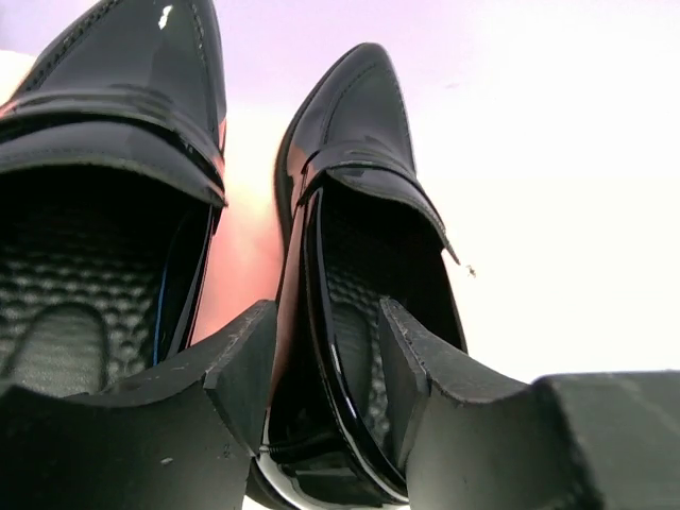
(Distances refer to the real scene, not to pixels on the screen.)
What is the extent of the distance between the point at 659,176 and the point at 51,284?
509 millimetres

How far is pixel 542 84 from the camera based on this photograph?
39.4cm

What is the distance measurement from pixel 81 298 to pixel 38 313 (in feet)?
0.047

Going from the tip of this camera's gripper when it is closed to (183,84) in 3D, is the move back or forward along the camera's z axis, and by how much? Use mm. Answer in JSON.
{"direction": "forward", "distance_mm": 29}

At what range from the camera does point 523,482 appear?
1.13 inches

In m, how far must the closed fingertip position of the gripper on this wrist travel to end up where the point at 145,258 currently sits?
0.085

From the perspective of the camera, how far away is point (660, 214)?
0.435 m

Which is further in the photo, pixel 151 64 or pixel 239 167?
pixel 239 167

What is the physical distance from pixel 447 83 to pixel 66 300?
0.397m

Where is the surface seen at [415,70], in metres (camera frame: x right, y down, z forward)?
(0.076, -0.198, 0.431)

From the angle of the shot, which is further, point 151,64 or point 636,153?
point 636,153

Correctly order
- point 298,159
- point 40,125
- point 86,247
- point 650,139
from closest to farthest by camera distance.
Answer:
point 40,125
point 86,247
point 298,159
point 650,139

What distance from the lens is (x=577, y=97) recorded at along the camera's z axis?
1.283 feet

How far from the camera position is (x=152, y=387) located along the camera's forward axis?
69mm

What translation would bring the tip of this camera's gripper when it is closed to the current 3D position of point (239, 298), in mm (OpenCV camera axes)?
(-50, 4, 77)

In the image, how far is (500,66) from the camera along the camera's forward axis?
39.6 cm

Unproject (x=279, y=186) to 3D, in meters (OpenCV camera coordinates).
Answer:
(-0.039, -0.046, 0.254)

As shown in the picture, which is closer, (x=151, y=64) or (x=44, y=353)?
(x=44, y=353)

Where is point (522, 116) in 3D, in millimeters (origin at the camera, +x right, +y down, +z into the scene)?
(182, -147, 419)

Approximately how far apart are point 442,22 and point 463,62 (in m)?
0.042

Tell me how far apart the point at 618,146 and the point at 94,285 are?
0.461 metres

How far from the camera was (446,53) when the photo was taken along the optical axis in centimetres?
40.8

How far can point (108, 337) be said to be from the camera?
0.520ft

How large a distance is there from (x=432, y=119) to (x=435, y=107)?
0.013 metres

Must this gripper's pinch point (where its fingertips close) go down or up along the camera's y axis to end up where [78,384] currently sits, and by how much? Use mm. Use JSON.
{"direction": "down", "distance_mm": 28}

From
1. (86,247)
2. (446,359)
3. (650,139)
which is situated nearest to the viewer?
(446,359)

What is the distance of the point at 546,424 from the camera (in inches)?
1.22
